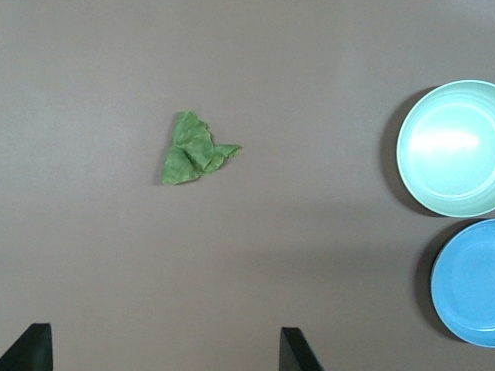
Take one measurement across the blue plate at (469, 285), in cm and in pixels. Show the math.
Physical span ~ 17.9 cm
Edge pixels: (469, 226), (469, 342)
Span in the image = 342 - 226 = 116 px
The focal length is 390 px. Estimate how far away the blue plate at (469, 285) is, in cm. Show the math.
Depth = focal length * physical span / span in the image = 390 * 17.9 / 116 = 60.2 cm
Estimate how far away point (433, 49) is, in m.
0.573
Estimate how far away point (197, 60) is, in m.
0.581
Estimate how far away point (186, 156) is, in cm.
57.9
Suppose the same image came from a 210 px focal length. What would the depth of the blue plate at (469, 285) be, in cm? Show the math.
Depth = focal length * physical span / span in the image = 210 * 17.9 / 116 = 32.4 cm
